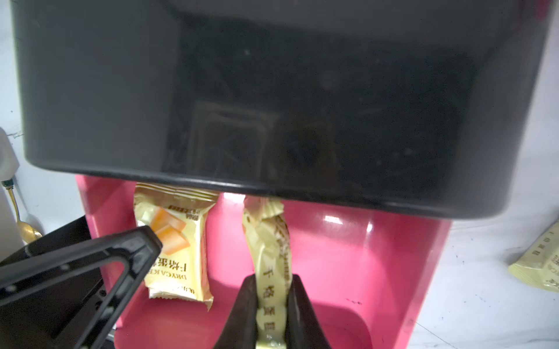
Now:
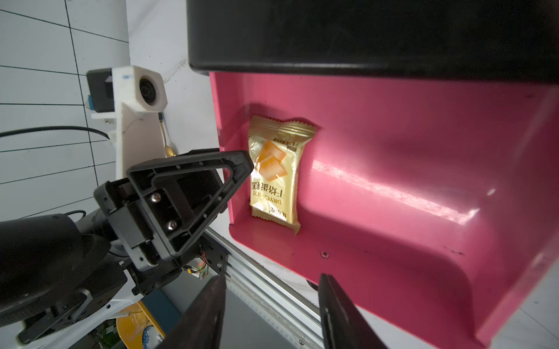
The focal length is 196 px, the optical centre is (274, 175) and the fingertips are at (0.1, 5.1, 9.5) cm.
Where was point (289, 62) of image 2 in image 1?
[168, 177]
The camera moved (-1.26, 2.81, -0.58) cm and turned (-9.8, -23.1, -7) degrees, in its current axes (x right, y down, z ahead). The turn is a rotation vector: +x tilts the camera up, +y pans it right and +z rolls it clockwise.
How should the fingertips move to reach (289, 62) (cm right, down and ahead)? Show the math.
In image 1: (168, 177)
Lens distortion: small, but non-square pixels can throw off triangulation
Depth by eye: about 7.8 cm
Right of the camera: about 0.6 cm
Down from the camera: about -4.2 cm
Offset = (right, down, depth) - fingertips = (0.6, -4.2, 7.8) - (0.1, 5.1, 9.5) = (0.5, -9.3, -1.7) cm
If I closed now, would that point be between the fingertips? no
